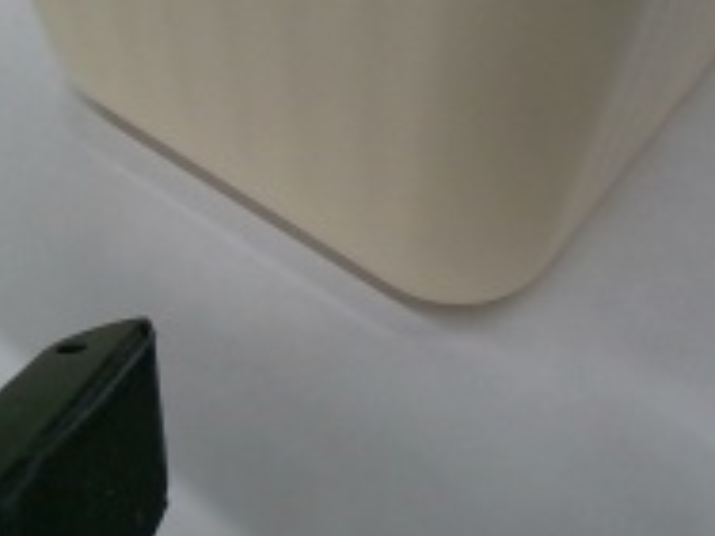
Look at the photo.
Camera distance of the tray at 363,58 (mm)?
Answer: 122 millimetres.
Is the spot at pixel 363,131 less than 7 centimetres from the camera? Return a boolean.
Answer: False
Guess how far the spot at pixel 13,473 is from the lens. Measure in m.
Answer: 0.065 metres.
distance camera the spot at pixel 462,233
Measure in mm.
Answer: 142 millimetres.
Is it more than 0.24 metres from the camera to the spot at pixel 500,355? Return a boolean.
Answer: False
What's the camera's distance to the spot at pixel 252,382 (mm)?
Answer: 160 millimetres.
